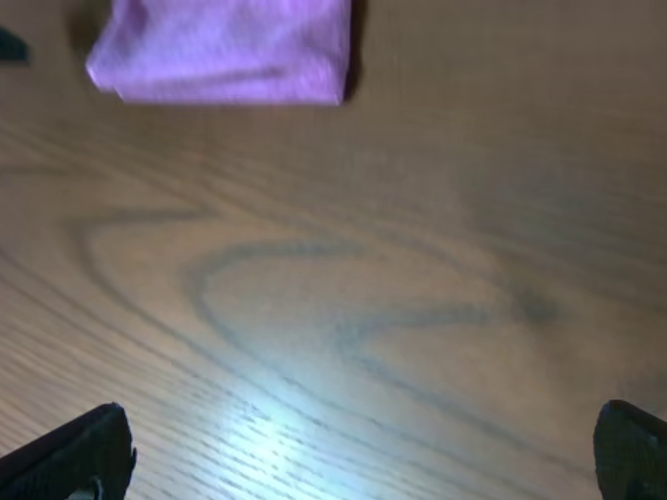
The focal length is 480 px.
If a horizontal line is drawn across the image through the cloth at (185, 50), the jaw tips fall below it.
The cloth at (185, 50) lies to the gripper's left.
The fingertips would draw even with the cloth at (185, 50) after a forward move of 23 centimetres.
